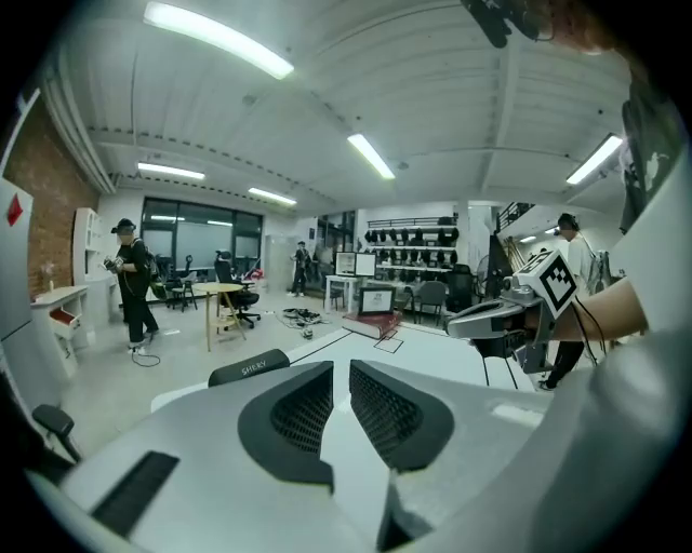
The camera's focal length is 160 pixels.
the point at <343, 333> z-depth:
0.56 m
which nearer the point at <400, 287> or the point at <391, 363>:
the point at <391, 363>
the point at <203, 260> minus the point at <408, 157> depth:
1.31 m
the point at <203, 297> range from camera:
3.45 m
